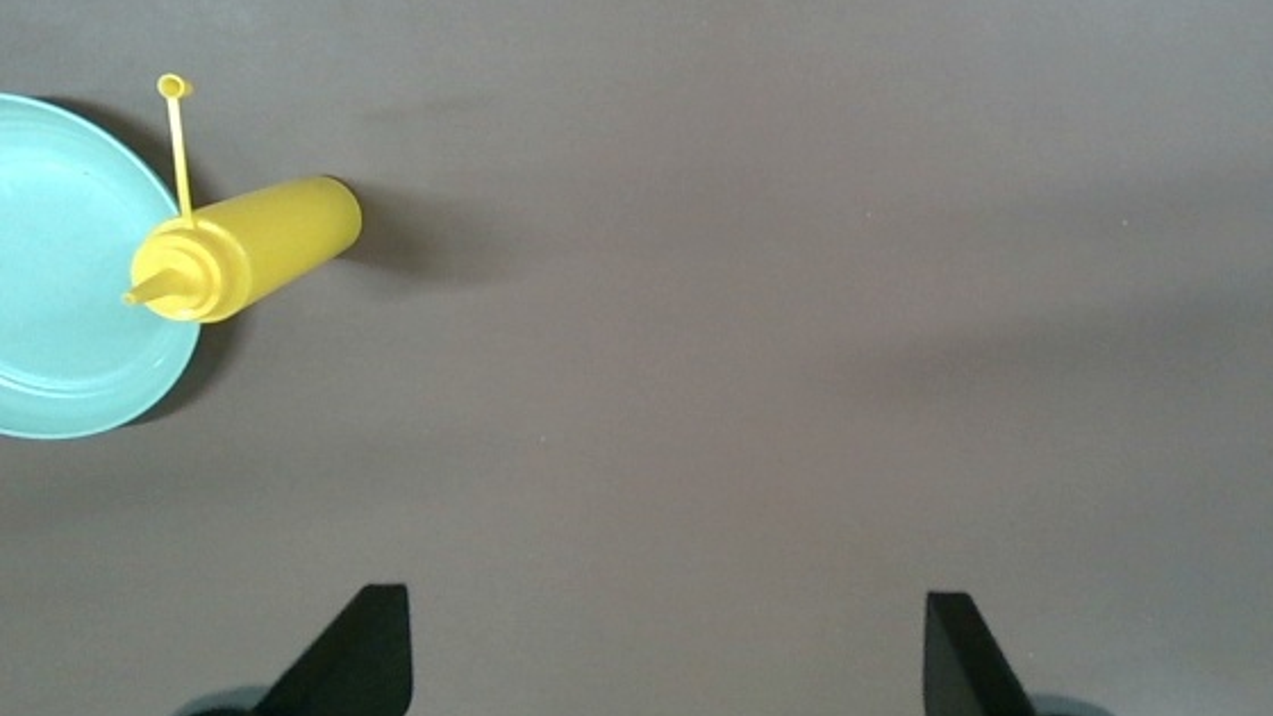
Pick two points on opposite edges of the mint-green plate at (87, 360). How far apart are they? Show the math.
Real size ≈ 17.6 cm
Opposite edges: (98, 130), (98, 430)
Size in pixels = 430 − 130 = 300 px
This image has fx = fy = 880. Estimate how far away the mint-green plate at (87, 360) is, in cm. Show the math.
Distance = focal length × real size ÷ size in pixels = 880 × 17.6 ÷ 300 = 51.6 cm
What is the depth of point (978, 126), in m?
0.514
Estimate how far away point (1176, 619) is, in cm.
60.3
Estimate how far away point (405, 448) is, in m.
0.549
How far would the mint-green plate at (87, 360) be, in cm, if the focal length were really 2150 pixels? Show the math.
Distance = focal length × real size ÷ size in pixels = 2150 × 17.6 ÷ 300 = 126.1 cm
